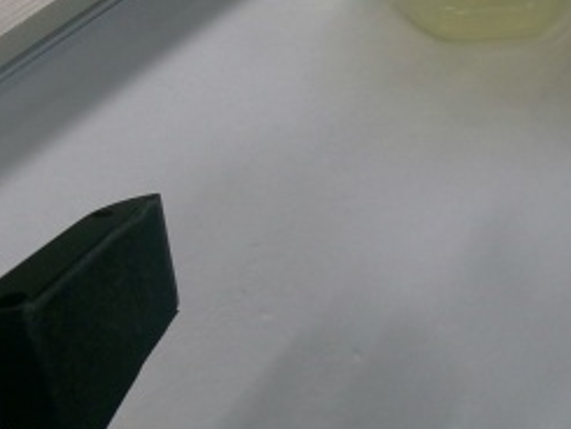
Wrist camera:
Identify the one closer to the camera: point (94, 164) or point (285, 276).
Point (285, 276).

Quick one: depth of point (185, 369)? No need to be exact.
5 in.

What's the distance from my viewpoint to point (17, 169)? No need to be exact.
7 in.

Tell me the distance from the camera to point (318, 166). No need to be exact.
7 in.

I want to know how far point (443, 113) is from point (485, 343). No need to be exact.
3 in.

